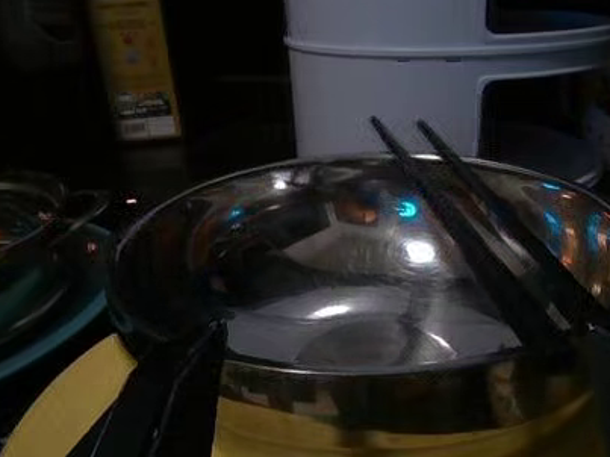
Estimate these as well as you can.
Of point x=152, y=106 and the bowl located at x=326, y=277, the one sitting further away is point x=152, y=106.
Relative to the camera, point x=174, y=64 sits at a depth of 0.640 m.
Comparing point x=410, y=288 and point x=420, y=46, the more distant object is point x=420, y=46.
The z-distance from the camera to point x=259, y=258 is 0.243 m.
The distance between the camera and point x=309, y=185 comes out to 0.266 m.
The camera is separated from point x=282, y=182 by 0.267 m.
The distance of point x=174, y=64 from the bowl located at x=326, y=277 is about 0.459 m.
